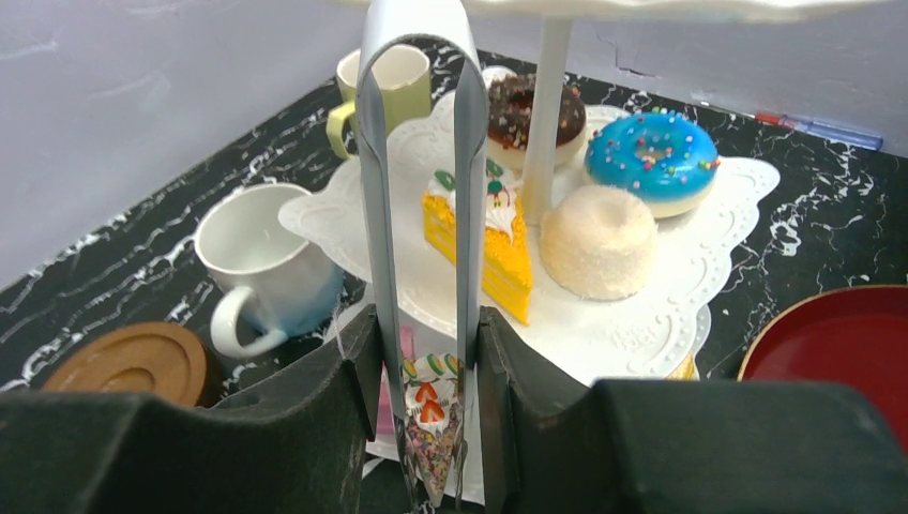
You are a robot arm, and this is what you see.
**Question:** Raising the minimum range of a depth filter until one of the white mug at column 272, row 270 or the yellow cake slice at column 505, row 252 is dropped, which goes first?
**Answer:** The yellow cake slice

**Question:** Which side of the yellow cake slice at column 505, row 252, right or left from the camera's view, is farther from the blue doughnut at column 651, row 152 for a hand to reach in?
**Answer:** Left

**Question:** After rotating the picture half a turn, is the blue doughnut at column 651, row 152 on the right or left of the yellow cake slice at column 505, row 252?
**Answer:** Left

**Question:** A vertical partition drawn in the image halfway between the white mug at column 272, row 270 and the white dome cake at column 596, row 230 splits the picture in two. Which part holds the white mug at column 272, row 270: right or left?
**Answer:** Left

